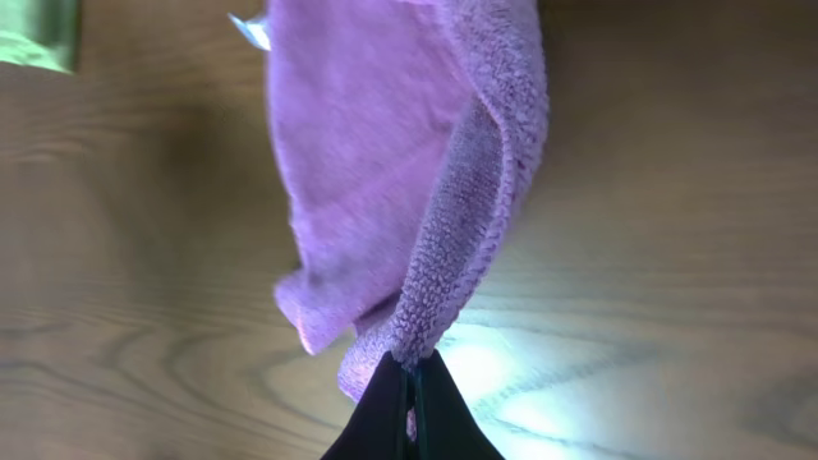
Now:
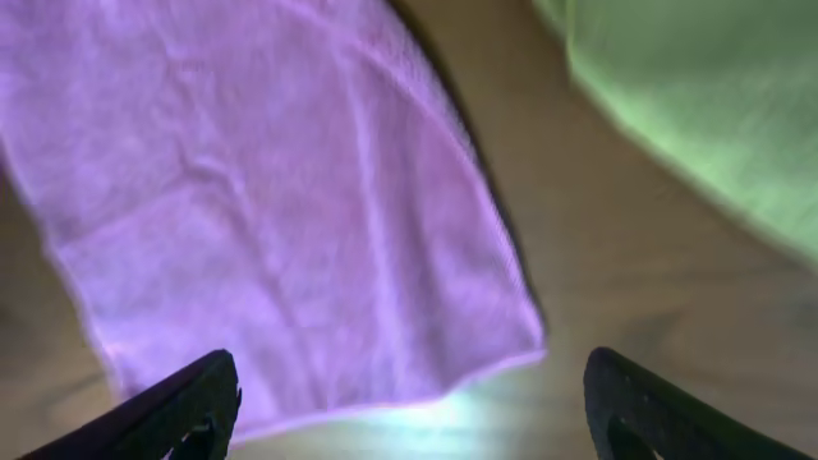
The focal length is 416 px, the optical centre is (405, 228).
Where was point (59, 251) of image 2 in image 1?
[299, 222]
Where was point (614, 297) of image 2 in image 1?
out of view
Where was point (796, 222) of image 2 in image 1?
out of view
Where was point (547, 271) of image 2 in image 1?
out of view
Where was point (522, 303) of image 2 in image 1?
out of view
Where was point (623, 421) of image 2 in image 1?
on the gripper
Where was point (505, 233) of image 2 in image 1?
out of view
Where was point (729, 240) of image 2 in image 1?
out of view
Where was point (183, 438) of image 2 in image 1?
on the gripper
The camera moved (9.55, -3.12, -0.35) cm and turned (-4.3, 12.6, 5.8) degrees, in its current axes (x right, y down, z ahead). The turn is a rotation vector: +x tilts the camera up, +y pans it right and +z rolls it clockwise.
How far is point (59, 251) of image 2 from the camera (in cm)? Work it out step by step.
Same point in image 1: (299, 222)
Lens distortion: small
Without the rotation = (299, 222) rotated by (4.3, -12.6, -5.8) degrees = (192, 205)
Shift in x = 192 - 59 = 133 px
Pixels from centre = 192 - 405 = -213 px
Depth = (focal length * move right - pixels from centre * move ahead) / shift = (416 * 9.55 - (-213) * (-0.35)) / 133 = (3972.8 - 74.55) / 133 = 3898.25 / 133 = 29.3 cm
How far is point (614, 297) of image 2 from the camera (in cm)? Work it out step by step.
Same point in image 1: out of view, so can't triangulate
Depth: about 21.4 cm
